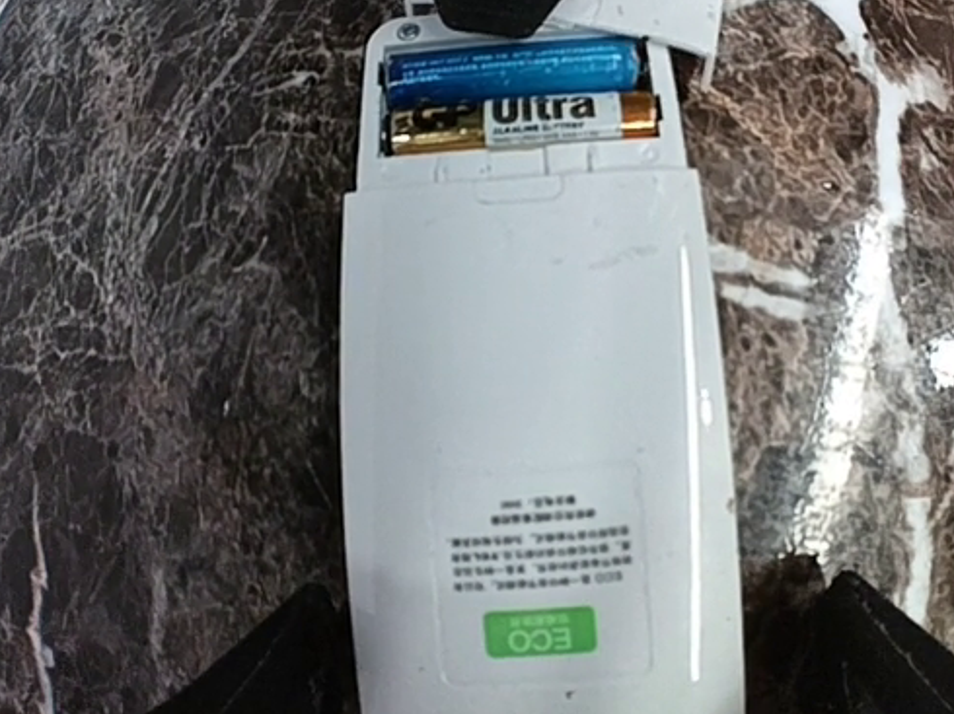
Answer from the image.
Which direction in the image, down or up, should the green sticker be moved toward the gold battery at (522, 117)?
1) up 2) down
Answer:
1
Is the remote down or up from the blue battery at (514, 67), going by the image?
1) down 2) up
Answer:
1
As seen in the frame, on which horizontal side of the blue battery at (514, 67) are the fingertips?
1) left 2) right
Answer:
2
